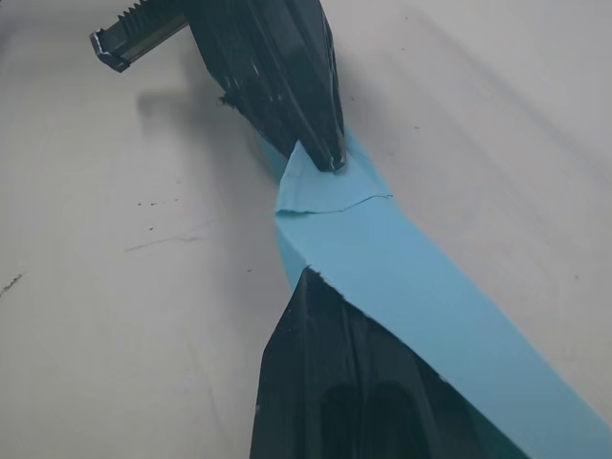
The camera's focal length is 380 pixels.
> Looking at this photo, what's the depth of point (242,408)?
approximately 3.5 in
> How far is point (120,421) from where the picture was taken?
approximately 3.5 in
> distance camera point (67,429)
approximately 3.5 in
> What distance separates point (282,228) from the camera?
approximately 4.0 in
